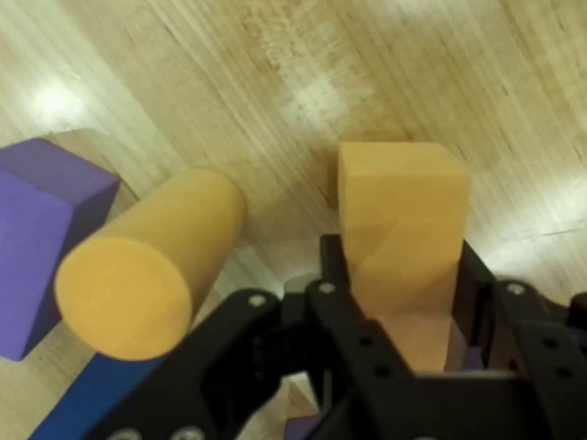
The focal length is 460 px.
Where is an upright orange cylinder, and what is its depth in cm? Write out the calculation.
Position in the image: (126, 296)
Opposite edges: (121, 212), (196, 313)
Size in pixels = √((196 − 121)² + (313 − 212)²) = 126 px
Actual size ≈ 3.7 cm
Depth = focal length × actual size / size in pixels = 460 × 3.7 / 126 = 13.5 cm
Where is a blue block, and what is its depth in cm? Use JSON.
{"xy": [92, 397], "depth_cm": 17.6}
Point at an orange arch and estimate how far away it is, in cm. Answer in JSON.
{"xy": [404, 197], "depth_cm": 13.8}
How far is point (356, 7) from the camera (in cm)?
16.8
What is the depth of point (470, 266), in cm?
14.3
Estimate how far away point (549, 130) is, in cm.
17.8
